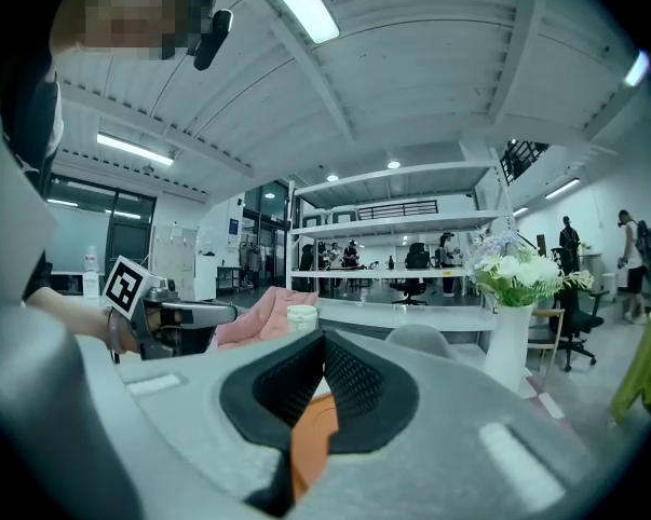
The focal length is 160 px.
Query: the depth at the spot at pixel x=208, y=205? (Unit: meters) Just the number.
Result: 3.64
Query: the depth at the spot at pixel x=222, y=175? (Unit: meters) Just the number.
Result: 2.78
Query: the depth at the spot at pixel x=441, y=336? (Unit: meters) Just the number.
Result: 0.60
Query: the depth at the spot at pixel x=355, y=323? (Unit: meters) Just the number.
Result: 1.31
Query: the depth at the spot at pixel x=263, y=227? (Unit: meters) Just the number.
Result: 5.47
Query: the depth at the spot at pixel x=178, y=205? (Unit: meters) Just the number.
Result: 2.97
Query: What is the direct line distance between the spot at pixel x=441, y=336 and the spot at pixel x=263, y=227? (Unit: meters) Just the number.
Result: 5.76
